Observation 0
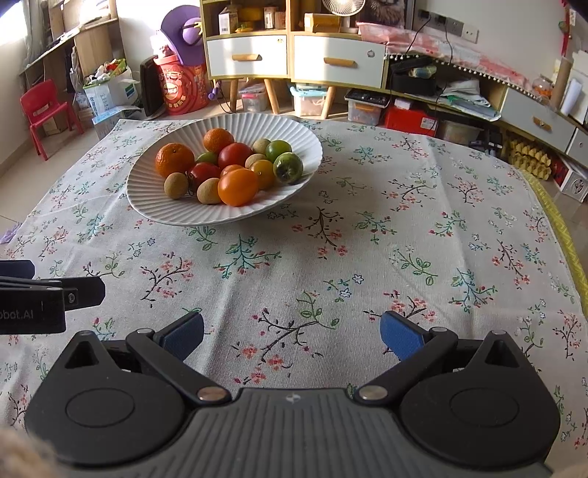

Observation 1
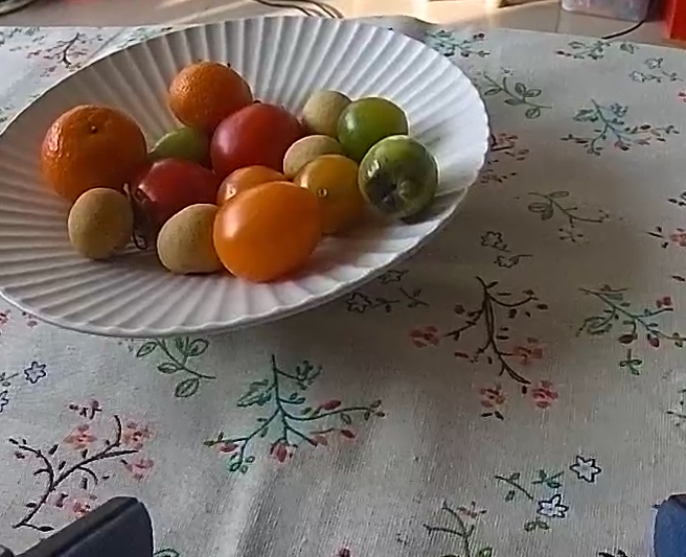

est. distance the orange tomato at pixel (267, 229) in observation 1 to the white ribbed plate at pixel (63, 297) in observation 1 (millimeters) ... 72
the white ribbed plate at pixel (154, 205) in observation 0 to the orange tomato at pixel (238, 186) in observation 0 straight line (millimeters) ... 83
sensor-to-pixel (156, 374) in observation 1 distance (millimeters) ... 271
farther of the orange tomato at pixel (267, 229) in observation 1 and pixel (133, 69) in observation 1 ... pixel (133, 69) in observation 1
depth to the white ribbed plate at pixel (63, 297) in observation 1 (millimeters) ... 248
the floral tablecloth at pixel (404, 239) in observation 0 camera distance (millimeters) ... 237
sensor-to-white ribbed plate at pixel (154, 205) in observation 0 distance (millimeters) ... 229
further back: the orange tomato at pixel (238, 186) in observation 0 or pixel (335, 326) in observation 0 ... orange tomato at pixel (238, 186) in observation 0
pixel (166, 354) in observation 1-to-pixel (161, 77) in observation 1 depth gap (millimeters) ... 84
